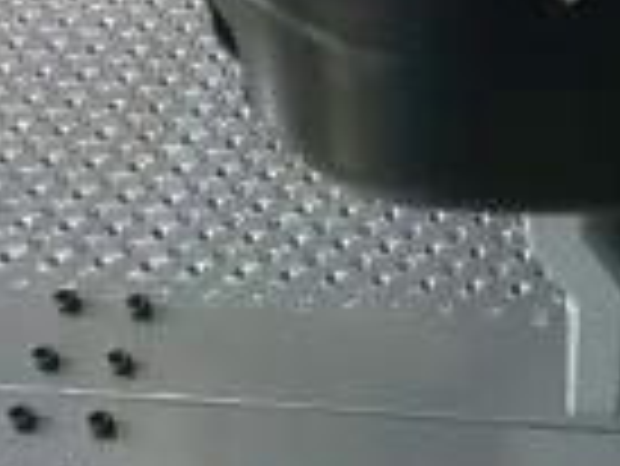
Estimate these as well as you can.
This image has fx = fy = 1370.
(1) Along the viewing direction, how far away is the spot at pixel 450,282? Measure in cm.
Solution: 58.7 centimeters
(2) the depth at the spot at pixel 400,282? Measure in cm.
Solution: 59.0 centimeters
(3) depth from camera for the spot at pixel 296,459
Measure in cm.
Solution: 53.1 centimeters
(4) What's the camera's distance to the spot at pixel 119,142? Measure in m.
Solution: 0.666 meters
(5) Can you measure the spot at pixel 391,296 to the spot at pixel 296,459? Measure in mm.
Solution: 90 millimeters
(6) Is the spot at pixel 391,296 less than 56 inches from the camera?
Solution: yes
